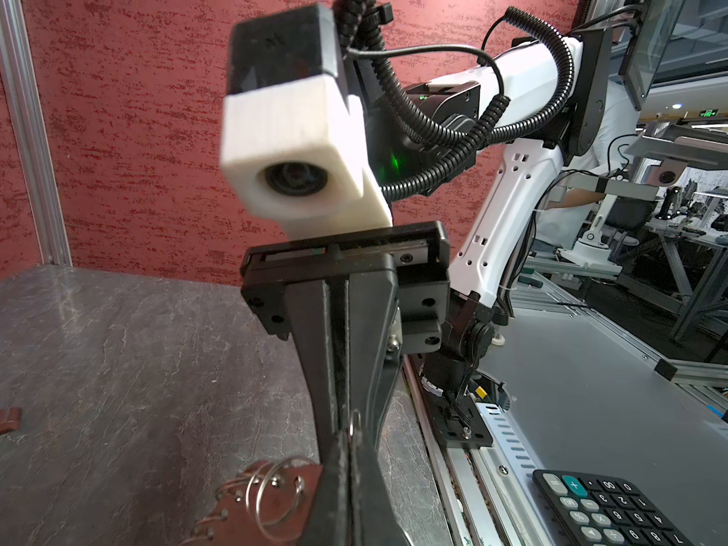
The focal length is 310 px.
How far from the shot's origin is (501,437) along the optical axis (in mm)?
406

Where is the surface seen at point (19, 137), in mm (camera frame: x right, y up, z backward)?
(-644, 237, -540)

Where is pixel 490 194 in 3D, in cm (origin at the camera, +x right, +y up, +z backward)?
(16.2, 9.5, -40.5)

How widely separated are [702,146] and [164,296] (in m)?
0.908

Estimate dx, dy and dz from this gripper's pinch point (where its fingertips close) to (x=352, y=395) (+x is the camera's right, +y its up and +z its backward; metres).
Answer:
(0.001, 0.008, -0.019)

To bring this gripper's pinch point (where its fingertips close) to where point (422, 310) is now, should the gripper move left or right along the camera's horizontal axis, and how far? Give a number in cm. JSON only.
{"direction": "right", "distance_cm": 3.5}

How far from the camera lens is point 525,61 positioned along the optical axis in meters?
0.293

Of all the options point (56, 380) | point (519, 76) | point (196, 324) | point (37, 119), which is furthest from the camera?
point (37, 119)

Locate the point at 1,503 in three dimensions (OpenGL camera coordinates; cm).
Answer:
(-30.5, -18.0, -24.3)

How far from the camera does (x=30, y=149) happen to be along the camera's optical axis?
0.554 meters

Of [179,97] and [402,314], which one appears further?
[179,97]

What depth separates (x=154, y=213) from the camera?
0.642 meters

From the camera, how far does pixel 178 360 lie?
42.5cm

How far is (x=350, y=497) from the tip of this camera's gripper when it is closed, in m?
0.024

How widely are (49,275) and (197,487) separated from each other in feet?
1.801

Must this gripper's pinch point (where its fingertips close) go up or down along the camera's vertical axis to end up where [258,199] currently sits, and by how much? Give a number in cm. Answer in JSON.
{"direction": "up", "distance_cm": 7.0}

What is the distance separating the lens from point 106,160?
59.7 centimetres

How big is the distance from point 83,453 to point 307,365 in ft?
1.100

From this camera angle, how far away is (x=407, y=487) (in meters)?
0.325

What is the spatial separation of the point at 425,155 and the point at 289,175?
143 mm

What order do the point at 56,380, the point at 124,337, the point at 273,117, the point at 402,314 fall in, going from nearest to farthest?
the point at 273,117, the point at 402,314, the point at 56,380, the point at 124,337

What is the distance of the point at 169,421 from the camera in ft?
1.111

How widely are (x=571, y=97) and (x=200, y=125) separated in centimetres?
61.1

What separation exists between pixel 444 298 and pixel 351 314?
0.179 feet

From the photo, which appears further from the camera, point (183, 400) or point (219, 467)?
point (183, 400)

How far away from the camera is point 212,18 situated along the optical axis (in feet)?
1.758
